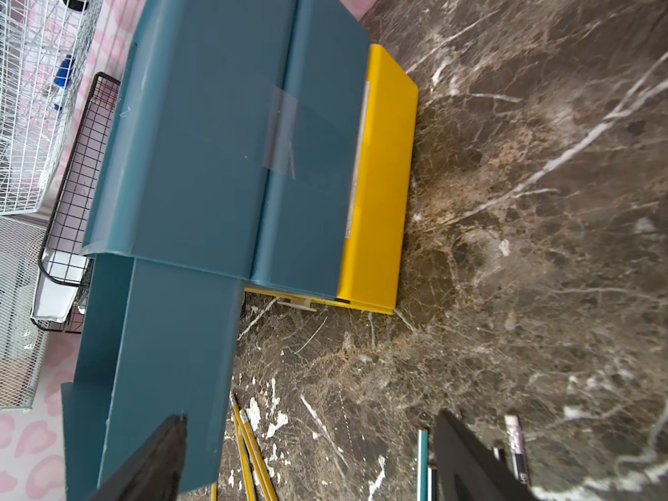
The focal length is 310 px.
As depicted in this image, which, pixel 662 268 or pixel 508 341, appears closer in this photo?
pixel 662 268

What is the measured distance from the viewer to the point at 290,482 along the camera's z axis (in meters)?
0.327

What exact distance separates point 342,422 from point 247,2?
0.320 metres

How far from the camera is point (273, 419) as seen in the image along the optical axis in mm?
368

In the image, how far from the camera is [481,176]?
0.259m

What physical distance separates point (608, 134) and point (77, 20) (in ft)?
1.444

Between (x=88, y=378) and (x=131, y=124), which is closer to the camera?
(x=131, y=124)

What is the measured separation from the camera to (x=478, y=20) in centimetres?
29.2

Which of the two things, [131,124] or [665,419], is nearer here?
[131,124]

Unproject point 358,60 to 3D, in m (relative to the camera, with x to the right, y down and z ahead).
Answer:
(0.018, -0.140, 0.250)

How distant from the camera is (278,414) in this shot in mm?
363

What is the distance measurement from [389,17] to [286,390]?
1.418 feet

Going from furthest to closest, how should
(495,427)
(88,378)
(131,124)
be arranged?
(88,378)
(495,427)
(131,124)

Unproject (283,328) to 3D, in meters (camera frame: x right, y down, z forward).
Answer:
(-0.068, 0.095, 0.391)

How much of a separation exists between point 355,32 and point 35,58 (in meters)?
0.503

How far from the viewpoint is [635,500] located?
0.552ft

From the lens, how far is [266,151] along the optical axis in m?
0.184

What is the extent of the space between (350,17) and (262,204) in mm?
160

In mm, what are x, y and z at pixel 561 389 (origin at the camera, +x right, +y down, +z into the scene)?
(134, 78, 197)

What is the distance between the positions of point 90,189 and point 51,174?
0.205 metres

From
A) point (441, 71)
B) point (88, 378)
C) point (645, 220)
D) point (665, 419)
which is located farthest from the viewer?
point (441, 71)

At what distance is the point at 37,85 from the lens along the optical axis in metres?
0.447

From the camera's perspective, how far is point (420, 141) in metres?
0.307
